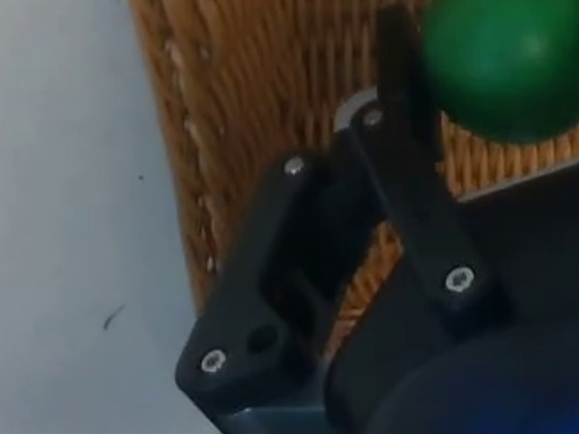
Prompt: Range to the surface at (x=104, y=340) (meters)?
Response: approximately 0.431 meters

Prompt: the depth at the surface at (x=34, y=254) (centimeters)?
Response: approximately 40.1 centimeters

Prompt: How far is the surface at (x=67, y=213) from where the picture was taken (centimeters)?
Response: approximately 38.8 centimeters

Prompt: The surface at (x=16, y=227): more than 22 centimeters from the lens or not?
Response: yes

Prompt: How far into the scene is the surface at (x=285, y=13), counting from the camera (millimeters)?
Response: approximately 314 millimeters

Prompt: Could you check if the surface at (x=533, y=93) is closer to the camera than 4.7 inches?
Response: no

